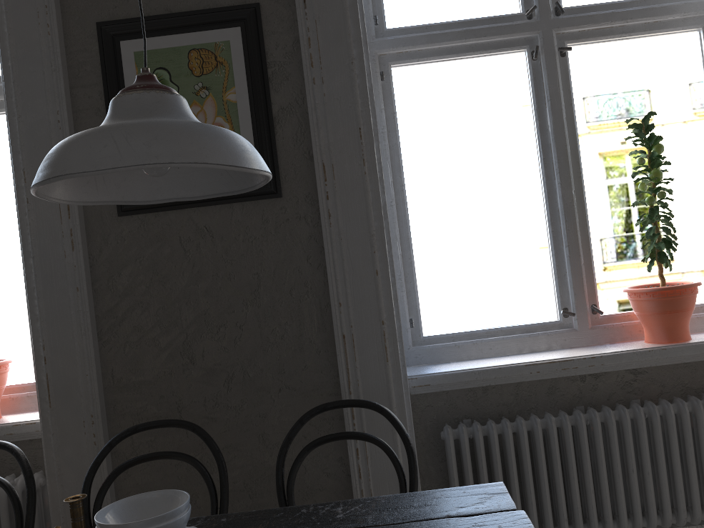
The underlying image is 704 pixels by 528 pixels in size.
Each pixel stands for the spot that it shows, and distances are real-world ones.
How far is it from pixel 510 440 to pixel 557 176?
38.5 inches

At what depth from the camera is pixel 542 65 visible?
234cm

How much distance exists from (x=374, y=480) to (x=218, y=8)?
1.55m

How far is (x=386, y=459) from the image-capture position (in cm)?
195

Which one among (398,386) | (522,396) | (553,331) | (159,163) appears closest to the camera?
(159,163)

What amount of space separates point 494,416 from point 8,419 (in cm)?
172

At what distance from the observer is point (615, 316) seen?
233 cm

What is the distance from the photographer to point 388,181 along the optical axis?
7.74 feet

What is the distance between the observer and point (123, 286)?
6.68 feet

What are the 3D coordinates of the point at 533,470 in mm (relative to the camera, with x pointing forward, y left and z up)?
(2169, -629, -716)

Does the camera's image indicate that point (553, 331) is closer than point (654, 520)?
No

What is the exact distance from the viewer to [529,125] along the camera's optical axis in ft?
19.3

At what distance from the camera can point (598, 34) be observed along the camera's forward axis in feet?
7.69

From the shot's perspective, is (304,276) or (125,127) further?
(304,276)

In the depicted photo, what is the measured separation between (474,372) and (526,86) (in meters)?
4.44

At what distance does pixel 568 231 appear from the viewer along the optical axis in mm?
2318

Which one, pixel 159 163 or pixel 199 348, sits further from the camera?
pixel 199 348

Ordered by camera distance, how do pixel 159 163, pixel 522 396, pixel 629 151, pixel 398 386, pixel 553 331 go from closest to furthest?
1. pixel 159 163
2. pixel 398 386
3. pixel 522 396
4. pixel 553 331
5. pixel 629 151

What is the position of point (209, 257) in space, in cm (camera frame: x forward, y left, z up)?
(202, 45, 2)

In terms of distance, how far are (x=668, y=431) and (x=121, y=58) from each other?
2144mm

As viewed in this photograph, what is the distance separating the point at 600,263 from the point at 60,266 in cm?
500

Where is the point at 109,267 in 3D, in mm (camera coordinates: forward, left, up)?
(2040, 764, -11)

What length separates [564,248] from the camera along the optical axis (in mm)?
2335
